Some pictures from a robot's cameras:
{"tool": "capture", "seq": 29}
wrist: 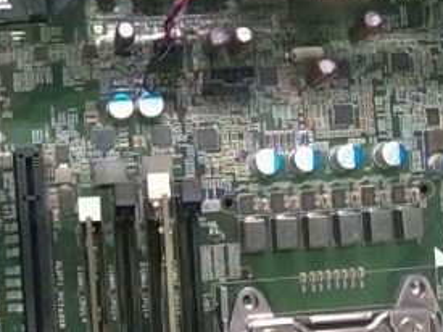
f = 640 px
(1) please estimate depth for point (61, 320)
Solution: 19.9 centimeters
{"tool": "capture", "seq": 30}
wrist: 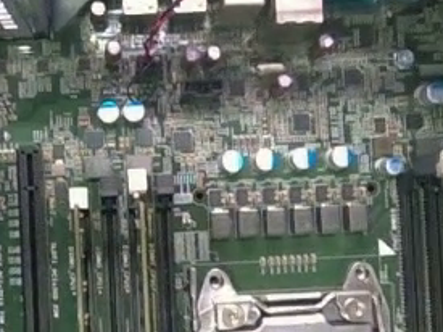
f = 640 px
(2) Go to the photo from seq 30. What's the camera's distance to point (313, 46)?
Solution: 25.3 centimeters
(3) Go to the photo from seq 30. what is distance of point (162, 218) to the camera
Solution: 24.0 centimeters
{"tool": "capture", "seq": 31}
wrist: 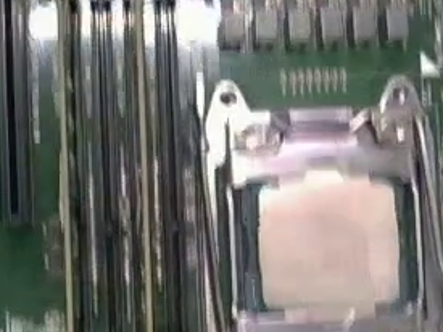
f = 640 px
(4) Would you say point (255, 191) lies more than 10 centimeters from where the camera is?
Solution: Yes
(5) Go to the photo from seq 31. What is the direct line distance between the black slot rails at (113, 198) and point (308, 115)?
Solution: 6.7 centimeters
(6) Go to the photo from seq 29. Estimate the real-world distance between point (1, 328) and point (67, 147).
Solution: 6.2 centimeters
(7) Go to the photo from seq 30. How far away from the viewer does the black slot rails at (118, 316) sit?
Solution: 23.6 centimeters
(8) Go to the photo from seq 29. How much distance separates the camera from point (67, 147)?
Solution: 20.2 centimeters
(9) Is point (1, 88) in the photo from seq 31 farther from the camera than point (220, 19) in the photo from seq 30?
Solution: No
